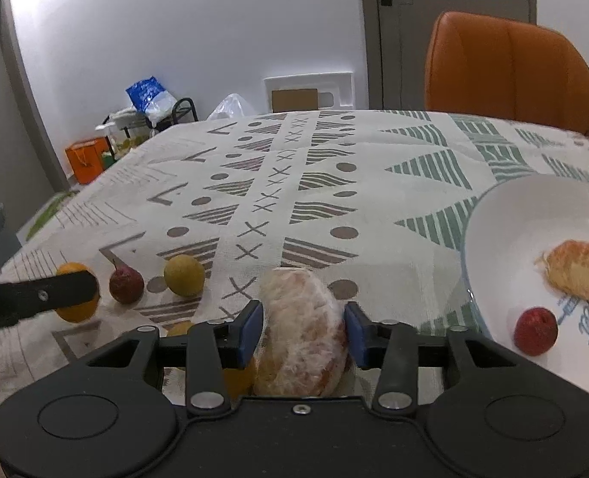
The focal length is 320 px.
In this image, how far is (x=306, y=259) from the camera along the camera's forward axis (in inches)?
7.94

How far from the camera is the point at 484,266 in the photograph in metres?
0.142

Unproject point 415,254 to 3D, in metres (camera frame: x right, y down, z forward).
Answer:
(0.076, 0.010, 0.192)

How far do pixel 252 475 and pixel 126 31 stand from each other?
7.134 feet

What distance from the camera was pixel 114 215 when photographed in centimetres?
28.7

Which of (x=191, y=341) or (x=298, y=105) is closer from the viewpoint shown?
(x=191, y=341)

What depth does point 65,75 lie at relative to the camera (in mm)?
1693

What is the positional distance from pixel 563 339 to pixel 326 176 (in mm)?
224

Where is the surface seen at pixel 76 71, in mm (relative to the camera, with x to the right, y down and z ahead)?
(-1576, -1187, 1661)

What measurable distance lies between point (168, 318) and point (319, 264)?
10.1 centimetres

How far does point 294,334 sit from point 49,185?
292.6 cm

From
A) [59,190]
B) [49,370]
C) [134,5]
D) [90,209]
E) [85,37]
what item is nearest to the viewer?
[49,370]

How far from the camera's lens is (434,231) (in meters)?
0.205

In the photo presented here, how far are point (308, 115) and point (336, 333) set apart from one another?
36.5 centimetres

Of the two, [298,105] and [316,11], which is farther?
[298,105]

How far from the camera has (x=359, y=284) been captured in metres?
0.182

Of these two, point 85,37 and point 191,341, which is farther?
point 85,37

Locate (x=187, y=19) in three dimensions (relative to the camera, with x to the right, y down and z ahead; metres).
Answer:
(-0.595, -1.190, 1.372)

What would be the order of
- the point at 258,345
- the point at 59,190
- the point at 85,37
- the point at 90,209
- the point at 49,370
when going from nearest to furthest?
the point at 258,345
the point at 49,370
the point at 90,209
the point at 85,37
the point at 59,190

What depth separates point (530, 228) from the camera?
17.0 centimetres

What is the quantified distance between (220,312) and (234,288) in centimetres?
1.9

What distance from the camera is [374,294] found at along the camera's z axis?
0.175 meters

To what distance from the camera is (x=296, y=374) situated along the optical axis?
0.106 meters
